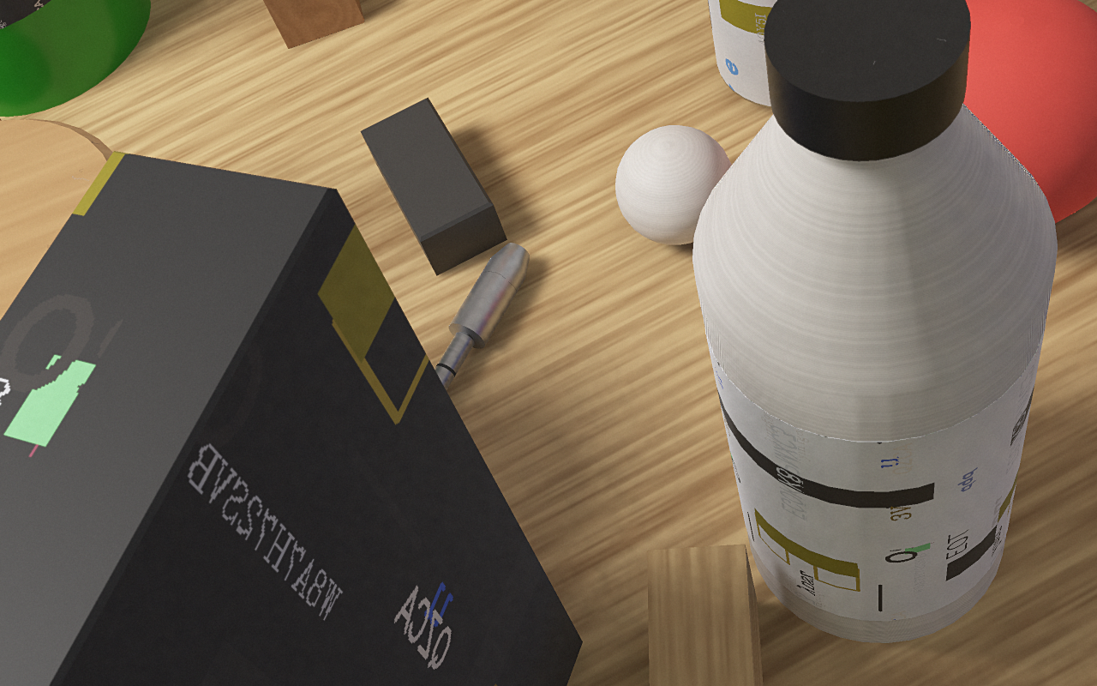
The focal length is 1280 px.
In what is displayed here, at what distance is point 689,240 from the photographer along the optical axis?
0.380 metres

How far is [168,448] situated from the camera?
16.2cm

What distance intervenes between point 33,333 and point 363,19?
1.073ft

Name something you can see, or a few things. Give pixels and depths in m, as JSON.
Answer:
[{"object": "block", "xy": [434, 186], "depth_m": 0.403}, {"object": "ball", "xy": [668, 182], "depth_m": 0.367}]

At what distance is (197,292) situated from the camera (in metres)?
0.176

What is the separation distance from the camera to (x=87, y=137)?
27.6cm

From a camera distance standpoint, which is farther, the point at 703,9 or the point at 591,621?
the point at 703,9

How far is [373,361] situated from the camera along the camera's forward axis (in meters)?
0.201

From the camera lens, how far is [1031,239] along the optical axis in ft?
0.712

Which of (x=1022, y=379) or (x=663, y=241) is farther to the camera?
(x=663, y=241)

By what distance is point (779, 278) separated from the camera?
0.707 feet

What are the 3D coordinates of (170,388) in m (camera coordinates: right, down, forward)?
(-0.049, 0.006, 0.167)

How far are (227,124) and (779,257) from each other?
12.04 inches

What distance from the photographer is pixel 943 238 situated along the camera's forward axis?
0.205m

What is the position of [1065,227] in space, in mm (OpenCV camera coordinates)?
(149, -33, 368)

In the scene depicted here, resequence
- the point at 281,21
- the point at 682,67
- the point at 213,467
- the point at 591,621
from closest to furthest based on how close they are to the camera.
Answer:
the point at 213,467
the point at 591,621
the point at 682,67
the point at 281,21

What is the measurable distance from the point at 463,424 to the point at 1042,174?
17.8 centimetres

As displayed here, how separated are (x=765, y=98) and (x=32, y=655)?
1.020 feet
